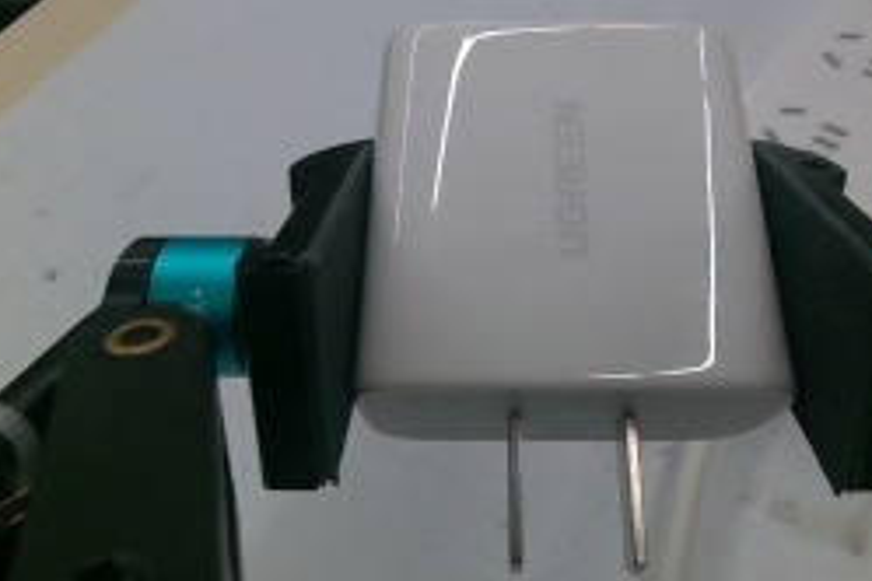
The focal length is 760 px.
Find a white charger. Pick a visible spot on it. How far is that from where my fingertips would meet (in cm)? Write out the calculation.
Where the fingertips would meet: at (555, 243), depth: about 11.4 cm
White charger: at (569, 313), depth: about 7.5 cm
Ahead = object depth - fingertip depth = 7.5 - 11.4 = -3.9 cm
Right of the fingertips: about -0.2 cm
Down from the fingertips: about 0.4 cm
Total distance = sqrt(ahead^2 + right^2 + down^2) = sqrt((-3.9)^2 + (-0.2)^2 + 0.4^2) = 3.9 cm
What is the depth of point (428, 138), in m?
0.085
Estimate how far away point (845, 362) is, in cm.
6.7
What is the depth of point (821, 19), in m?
0.269
